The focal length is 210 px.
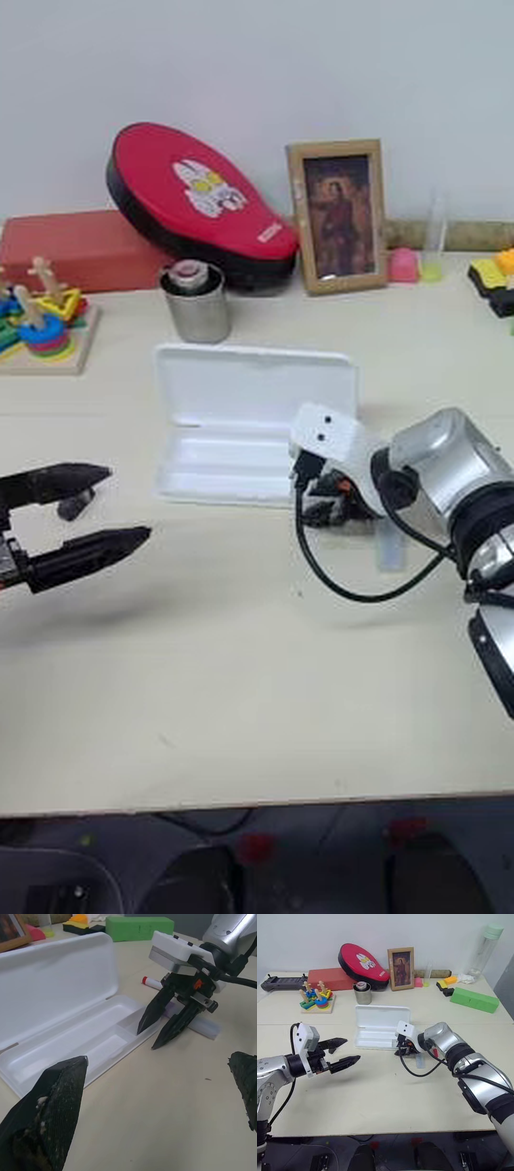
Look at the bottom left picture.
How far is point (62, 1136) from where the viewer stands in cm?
7.1

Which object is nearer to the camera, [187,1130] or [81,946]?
[187,1130]

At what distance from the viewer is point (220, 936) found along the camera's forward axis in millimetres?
240

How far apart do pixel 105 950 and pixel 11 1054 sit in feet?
0.647

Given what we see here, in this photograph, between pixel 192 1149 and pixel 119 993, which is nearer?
pixel 192 1149

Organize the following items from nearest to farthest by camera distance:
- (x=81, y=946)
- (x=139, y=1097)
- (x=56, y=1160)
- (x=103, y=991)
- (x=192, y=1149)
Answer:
(x=56, y=1160) < (x=192, y=1149) < (x=139, y=1097) < (x=81, y=946) < (x=103, y=991)

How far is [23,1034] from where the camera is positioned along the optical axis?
0.269m

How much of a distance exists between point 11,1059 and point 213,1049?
0.252m

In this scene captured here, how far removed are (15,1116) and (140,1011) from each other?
281 millimetres

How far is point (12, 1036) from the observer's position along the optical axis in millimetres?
261

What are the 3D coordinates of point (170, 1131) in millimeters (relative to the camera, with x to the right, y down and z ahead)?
(39, 85, 197)

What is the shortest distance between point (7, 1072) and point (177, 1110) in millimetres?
189

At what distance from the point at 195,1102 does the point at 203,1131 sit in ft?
0.105

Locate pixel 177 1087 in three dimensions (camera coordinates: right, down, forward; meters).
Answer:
(0.056, 0.051, 0.234)

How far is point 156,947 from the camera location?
0.217 metres

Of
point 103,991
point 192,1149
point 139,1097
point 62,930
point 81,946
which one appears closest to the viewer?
point 192,1149

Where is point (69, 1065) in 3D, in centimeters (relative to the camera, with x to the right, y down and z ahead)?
(-2.3, 0.9, 8.5)

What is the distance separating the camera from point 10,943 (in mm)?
502

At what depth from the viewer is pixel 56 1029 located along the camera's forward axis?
29.1cm

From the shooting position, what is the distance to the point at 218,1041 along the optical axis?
0.969ft

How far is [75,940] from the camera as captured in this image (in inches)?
10.95

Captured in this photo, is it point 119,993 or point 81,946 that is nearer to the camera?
point 81,946

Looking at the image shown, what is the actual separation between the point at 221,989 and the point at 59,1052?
221mm
